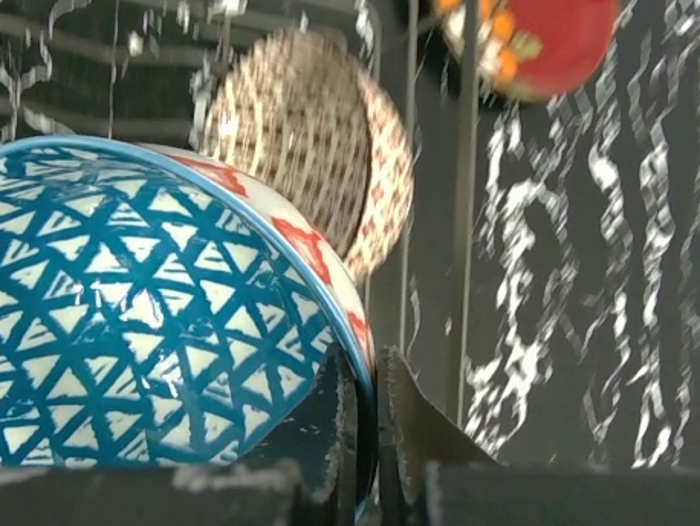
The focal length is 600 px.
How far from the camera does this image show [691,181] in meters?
0.475

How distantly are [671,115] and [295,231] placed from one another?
0.446 meters

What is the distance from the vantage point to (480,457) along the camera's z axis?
3.21 inches

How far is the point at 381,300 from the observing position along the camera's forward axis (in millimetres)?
361

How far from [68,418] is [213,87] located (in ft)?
0.654

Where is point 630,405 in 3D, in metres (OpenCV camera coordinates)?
(0.218, 0.111, 0.451)

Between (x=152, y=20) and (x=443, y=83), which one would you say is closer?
(x=152, y=20)

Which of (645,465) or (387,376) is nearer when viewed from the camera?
(387,376)

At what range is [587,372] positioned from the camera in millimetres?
431

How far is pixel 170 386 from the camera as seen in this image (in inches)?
7.10

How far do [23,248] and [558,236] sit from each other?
34.8cm

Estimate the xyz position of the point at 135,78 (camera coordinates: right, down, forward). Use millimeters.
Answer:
(-106, -91, 304)

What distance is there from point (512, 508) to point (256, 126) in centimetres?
26.7

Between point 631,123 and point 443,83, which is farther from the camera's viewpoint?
point 631,123

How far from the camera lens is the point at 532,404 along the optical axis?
0.410m

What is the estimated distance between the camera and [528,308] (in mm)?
408

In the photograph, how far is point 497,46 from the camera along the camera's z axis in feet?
1.261

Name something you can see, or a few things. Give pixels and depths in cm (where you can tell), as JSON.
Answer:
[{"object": "blue triangle-patterned bowl", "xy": [113, 308], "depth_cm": 17.7}, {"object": "small beige patterned bowl", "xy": [303, 139]}]
